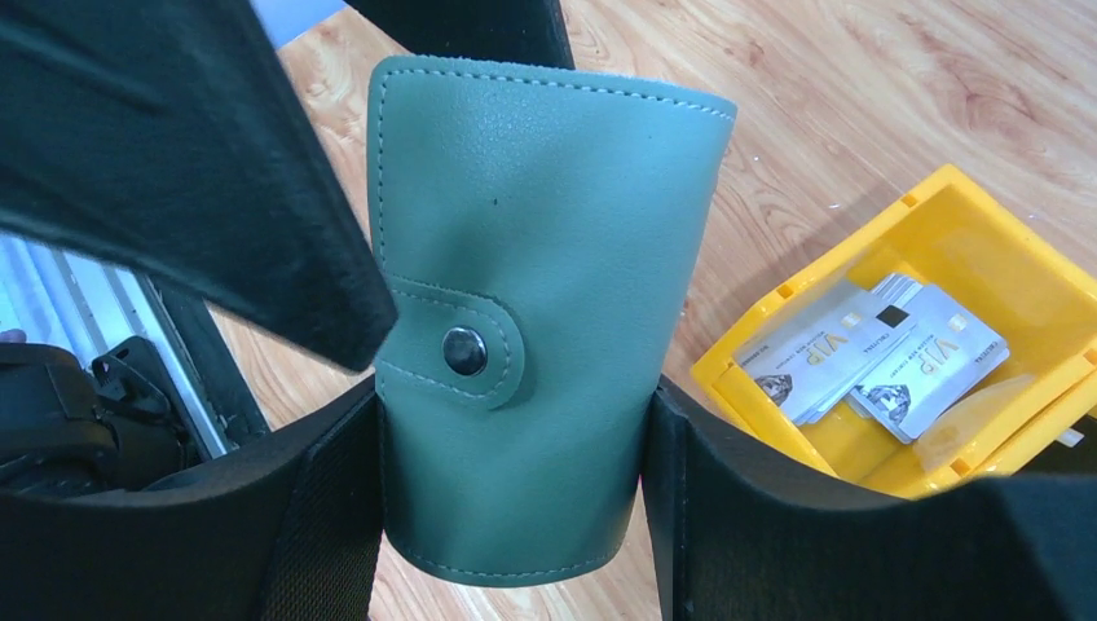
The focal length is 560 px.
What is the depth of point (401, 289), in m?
0.105
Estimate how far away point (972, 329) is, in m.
0.329
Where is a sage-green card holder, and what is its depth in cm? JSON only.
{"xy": [531, 286], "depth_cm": 9.9}
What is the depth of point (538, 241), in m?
0.097
